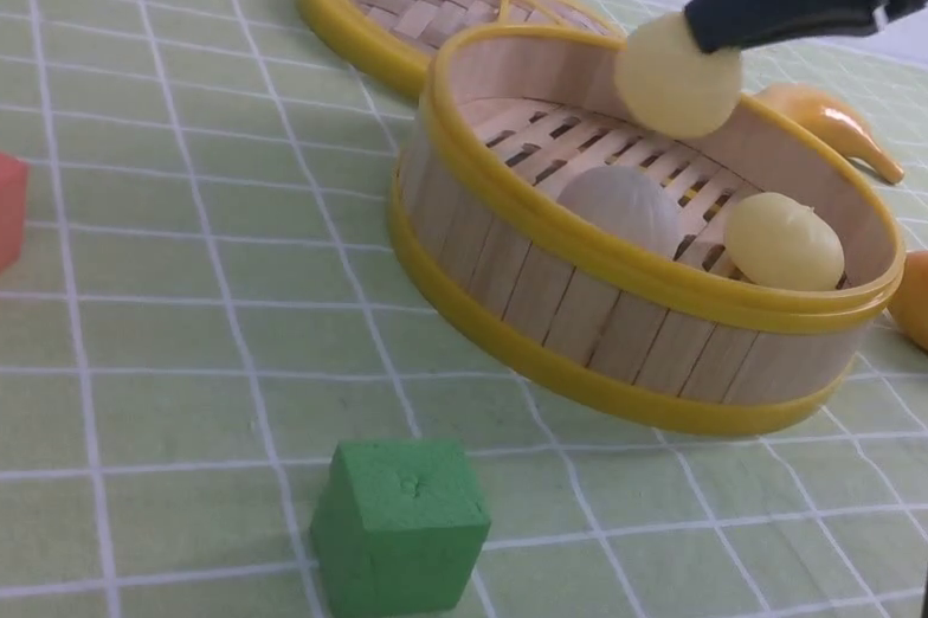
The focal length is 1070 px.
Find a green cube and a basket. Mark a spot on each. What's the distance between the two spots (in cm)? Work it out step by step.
Green cube: at (400, 528), depth ~ 27.0 cm
Basket: at (695, 351), depth ~ 38.5 cm
Difference in the image plane ~ 9.4 cm
Depth difference = 38.5 - 27.0 = 11.5 cm
Distance = sqrt(difference in the image plane**2 + depth difference**2) = sqrt(9.4**2 + 11.5**2) = 14.9 cm
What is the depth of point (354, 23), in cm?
54.9
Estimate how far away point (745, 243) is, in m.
0.44
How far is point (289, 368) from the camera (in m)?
0.35
